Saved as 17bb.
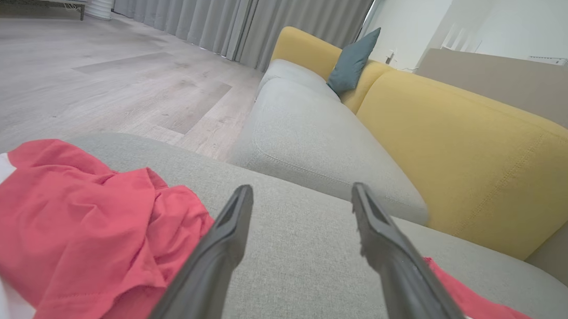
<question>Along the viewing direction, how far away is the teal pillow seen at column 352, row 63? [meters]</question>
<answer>1.79 metres.</answer>
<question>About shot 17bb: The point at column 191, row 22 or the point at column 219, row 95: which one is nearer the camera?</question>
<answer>The point at column 219, row 95.</answer>
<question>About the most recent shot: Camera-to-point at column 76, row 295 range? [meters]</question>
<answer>0.16 metres.</answer>
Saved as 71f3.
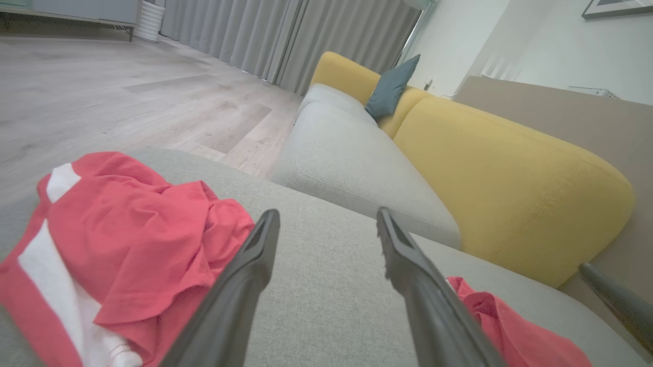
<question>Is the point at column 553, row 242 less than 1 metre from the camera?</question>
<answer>Yes.</answer>
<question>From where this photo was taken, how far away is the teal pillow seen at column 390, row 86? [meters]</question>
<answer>1.80 metres.</answer>
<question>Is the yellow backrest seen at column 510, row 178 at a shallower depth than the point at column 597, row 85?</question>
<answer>Yes.</answer>
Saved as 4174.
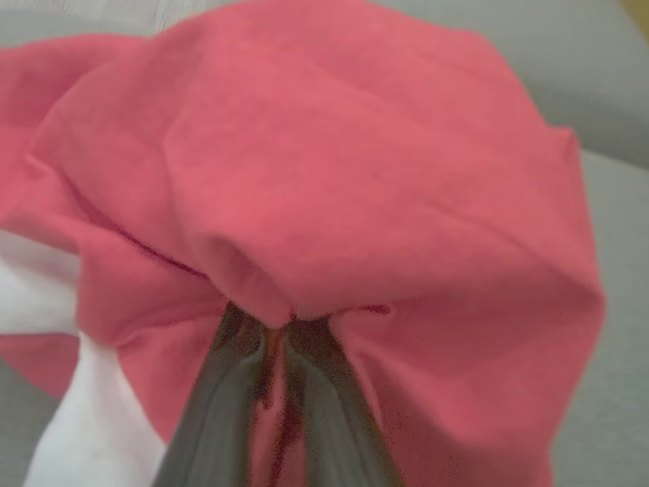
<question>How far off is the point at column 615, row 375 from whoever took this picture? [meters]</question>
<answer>0.23 metres.</answer>
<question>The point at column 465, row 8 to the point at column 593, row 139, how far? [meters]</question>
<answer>0.22 metres.</answer>
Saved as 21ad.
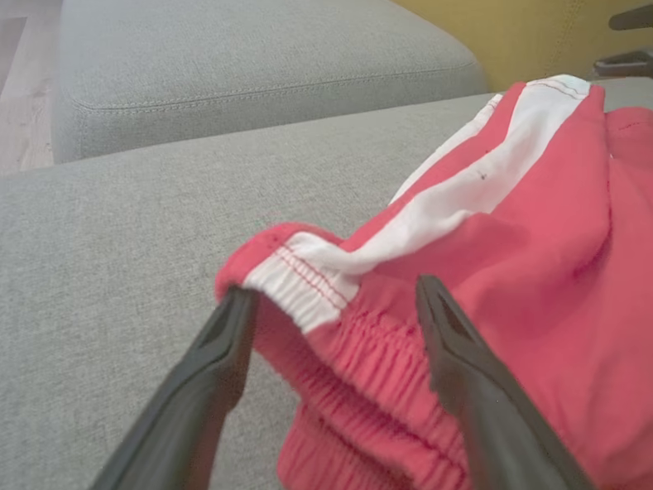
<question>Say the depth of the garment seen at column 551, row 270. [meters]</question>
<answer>0.13 metres.</answer>
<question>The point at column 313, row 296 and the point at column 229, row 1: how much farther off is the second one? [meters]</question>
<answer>0.46 metres.</answer>
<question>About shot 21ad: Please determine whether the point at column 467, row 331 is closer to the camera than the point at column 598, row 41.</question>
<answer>Yes.</answer>
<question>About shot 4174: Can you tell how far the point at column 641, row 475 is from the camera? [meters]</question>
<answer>0.20 metres.</answer>
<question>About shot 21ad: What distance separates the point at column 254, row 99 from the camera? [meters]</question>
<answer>0.45 metres.</answer>
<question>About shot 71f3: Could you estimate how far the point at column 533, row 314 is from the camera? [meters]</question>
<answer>0.40 metres.</answer>
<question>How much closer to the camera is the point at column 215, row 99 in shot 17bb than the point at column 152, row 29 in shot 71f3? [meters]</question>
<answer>0.62 metres.</answer>
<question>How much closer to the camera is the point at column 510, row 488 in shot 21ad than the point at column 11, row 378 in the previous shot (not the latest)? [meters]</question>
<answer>0.07 metres.</answer>
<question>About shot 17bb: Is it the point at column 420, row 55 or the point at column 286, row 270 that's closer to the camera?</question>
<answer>The point at column 286, row 270.</answer>
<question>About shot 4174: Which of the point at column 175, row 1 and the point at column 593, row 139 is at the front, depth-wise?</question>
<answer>The point at column 593, row 139.</answer>
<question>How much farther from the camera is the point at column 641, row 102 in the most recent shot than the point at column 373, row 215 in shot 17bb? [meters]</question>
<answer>0.26 metres.</answer>
